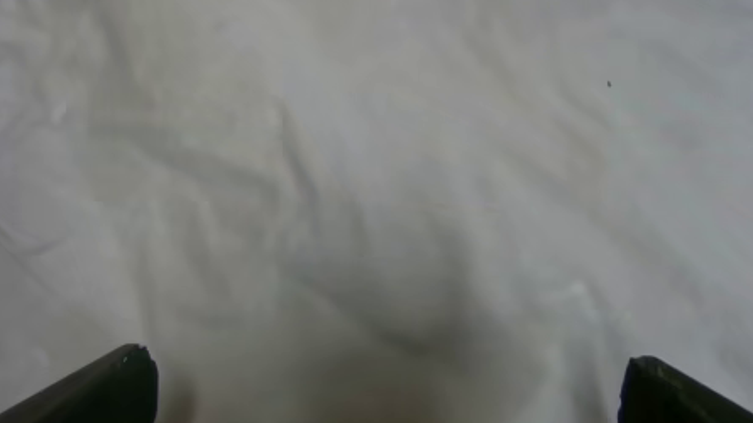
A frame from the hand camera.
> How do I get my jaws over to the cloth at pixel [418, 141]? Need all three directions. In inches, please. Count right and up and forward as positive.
+0.3, +0.5, +3.0
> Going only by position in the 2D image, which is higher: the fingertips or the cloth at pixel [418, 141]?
the cloth at pixel [418, 141]
